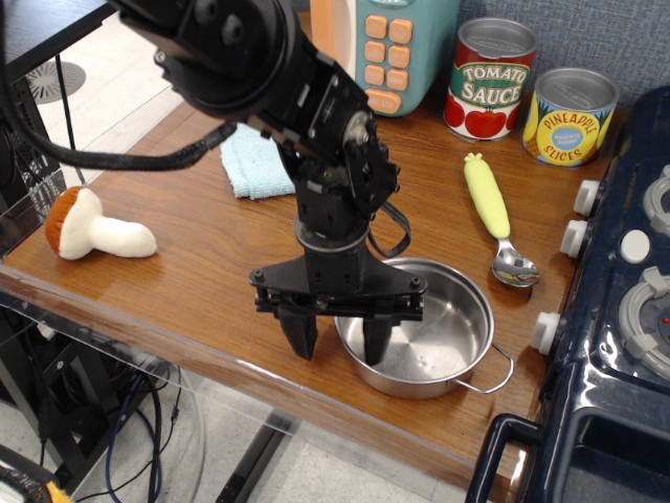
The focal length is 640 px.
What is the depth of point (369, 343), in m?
0.38
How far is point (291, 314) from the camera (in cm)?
37.1
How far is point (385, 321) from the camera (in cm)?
36.5
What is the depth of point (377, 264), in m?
0.37
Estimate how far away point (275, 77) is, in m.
0.21
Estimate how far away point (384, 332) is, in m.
0.37
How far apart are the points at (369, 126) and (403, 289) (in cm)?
11.0
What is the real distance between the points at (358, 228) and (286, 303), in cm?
7.4
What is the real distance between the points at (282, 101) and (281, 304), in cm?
16.5
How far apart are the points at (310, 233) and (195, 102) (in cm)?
12.4
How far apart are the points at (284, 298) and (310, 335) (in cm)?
4.2
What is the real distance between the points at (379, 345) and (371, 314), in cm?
2.5
